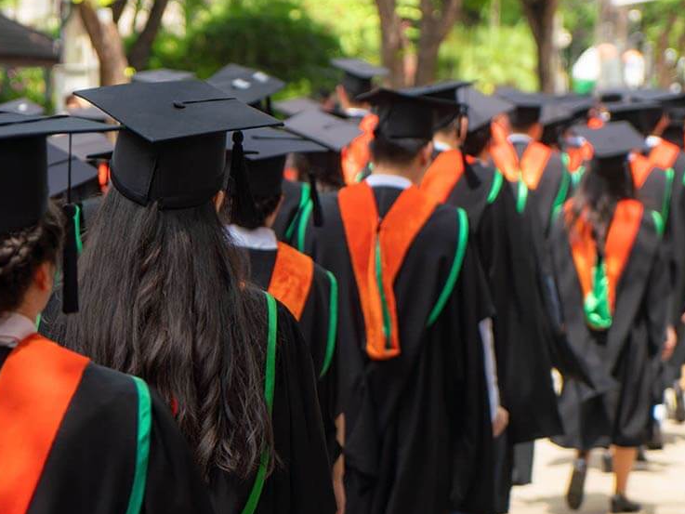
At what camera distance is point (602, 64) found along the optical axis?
49.4 meters

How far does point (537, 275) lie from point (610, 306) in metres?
1.79

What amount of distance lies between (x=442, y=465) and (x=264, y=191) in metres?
2.22

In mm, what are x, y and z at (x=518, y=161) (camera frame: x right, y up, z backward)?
(1037, 565, -18471)

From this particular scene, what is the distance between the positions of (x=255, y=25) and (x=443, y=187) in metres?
23.3

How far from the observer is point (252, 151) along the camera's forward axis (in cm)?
878

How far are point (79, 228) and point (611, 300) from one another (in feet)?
21.9

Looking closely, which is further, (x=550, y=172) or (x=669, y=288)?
(x=550, y=172)

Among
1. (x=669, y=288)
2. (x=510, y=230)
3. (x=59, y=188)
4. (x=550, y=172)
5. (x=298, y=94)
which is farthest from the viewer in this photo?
(x=298, y=94)

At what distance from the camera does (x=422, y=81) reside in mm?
32382

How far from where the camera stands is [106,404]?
5009 millimetres

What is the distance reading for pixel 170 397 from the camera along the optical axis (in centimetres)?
586

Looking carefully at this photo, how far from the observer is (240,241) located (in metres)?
8.16

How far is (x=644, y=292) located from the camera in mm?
14748

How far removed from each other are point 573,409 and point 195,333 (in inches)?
351

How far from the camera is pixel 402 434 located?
10.7 meters

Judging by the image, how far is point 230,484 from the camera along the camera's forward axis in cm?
610

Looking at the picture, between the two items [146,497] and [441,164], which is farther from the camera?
[441,164]

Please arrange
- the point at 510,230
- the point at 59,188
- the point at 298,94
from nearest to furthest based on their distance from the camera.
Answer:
the point at 59,188
the point at 510,230
the point at 298,94

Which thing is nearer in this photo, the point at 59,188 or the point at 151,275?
the point at 151,275

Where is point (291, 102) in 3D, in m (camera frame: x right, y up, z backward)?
(-0.32, 0.95, -19.34)

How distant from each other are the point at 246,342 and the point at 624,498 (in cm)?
881

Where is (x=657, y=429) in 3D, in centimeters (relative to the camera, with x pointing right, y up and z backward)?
(178, -98, -1768)
